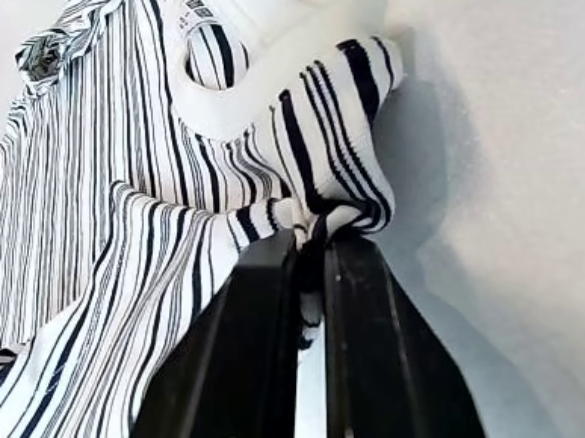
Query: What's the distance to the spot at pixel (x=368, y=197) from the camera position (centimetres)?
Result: 9.4 cm
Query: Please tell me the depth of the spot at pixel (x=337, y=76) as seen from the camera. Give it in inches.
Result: 3.8 in
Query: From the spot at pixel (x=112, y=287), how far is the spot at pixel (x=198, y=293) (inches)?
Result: 2.4 in
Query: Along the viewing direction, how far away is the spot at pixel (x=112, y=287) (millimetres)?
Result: 177 mm
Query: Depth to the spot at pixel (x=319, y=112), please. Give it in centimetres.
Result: 9.8 cm
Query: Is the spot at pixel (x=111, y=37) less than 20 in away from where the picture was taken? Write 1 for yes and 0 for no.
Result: 1
